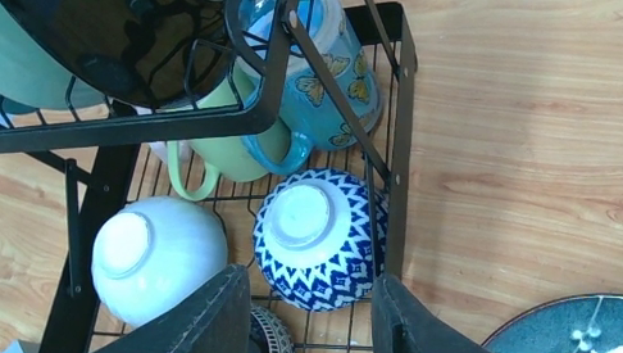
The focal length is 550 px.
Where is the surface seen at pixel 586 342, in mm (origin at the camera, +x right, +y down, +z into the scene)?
(184, 110, 353)

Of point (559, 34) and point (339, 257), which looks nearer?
point (339, 257)

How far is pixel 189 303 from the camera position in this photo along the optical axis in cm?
11.2

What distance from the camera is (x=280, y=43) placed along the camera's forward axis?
0.841 ft

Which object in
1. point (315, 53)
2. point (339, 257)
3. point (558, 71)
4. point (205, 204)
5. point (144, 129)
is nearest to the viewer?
point (144, 129)

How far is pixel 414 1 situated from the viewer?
547mm

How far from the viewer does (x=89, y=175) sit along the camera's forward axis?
1.641 feet

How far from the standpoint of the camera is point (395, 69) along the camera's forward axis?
45.1 cm

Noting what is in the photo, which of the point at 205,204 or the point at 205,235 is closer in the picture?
the point at 205,235

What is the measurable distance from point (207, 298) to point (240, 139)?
31.4 cm

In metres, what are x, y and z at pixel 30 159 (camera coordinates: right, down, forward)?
(-0.331, -0.019, 0.660)

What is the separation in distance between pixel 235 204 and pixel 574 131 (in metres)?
0.298

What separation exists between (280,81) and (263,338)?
213 mm

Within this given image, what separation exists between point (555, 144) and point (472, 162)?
0.066 m

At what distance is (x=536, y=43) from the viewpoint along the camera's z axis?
478 mm

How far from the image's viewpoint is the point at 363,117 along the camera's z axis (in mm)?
453

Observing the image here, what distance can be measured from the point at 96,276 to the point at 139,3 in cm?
27.9

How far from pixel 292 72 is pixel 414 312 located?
298 millimetres

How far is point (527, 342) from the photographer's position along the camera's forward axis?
1.185ft

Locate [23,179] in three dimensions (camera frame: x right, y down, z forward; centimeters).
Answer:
(-33.5, 0.4, 65.1)

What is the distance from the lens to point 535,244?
1.333ft

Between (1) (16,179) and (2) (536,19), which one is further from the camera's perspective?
(1) (16,179)

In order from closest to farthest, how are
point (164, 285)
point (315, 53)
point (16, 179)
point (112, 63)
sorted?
point (112, 63), point (315, 53), point (164, 285), point (16, 179)
